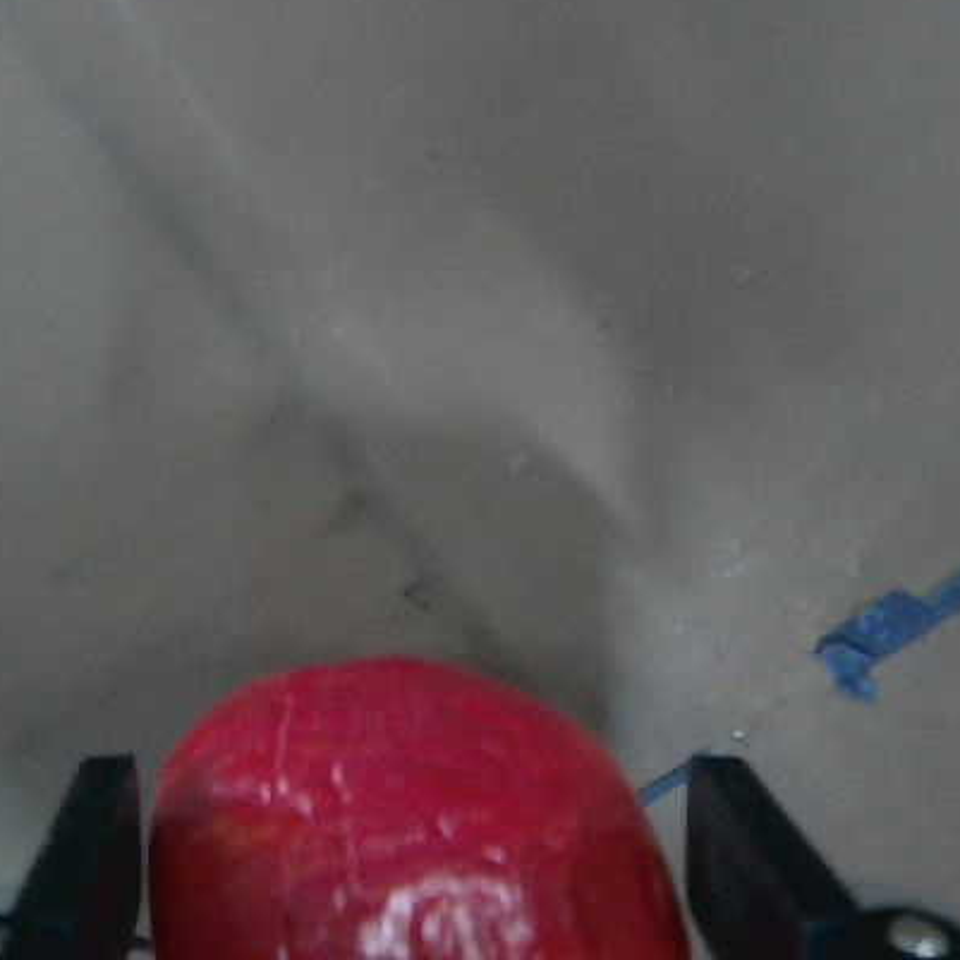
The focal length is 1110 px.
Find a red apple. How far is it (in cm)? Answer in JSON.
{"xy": [393, 805], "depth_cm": 15.0}
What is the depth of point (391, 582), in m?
0.186
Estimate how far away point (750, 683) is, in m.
0.191
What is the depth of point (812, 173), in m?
0.170
